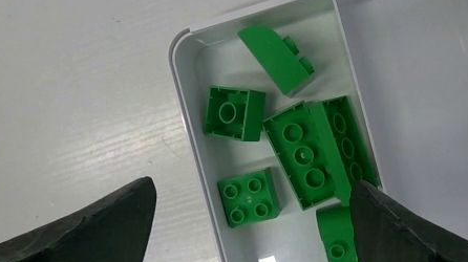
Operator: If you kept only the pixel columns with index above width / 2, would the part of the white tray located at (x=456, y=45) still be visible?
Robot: yes
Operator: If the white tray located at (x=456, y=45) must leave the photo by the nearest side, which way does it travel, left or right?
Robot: right
